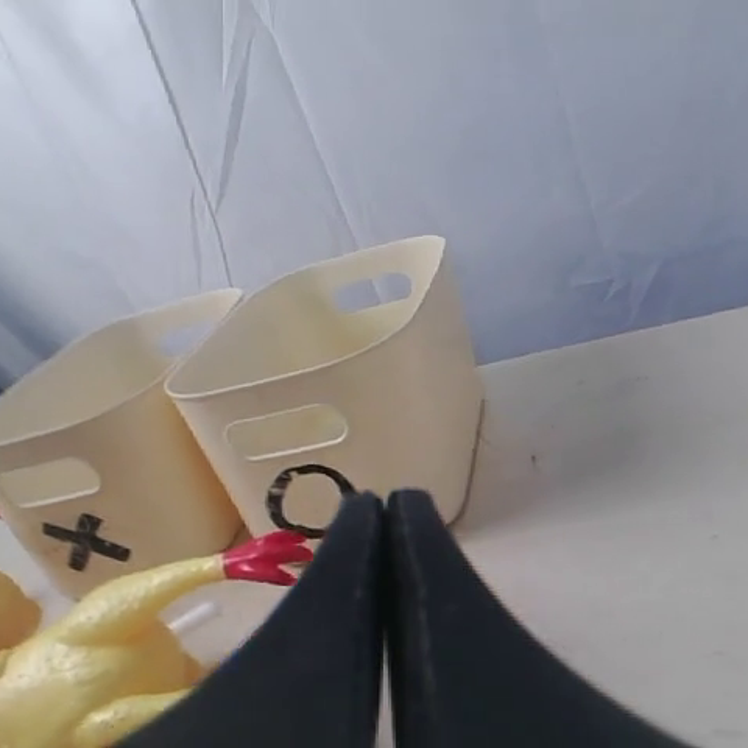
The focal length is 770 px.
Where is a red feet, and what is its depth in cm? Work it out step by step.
Pixel: (257, 560)
Edges: (229, 579), (307, 548)
Apparent size = sqrt((307 - 229)**2 + (579 - 548)**2) = 84 px
Actual size ~ 4.2 cm
Distance = focal length * actual size / apparent size = 770 * 4.2 / 84 = 38.5 cm
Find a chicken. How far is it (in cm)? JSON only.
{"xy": [105, 669], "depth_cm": 38.5}
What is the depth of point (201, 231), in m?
0.888
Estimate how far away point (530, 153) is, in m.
0.757
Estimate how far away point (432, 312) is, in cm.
48.5
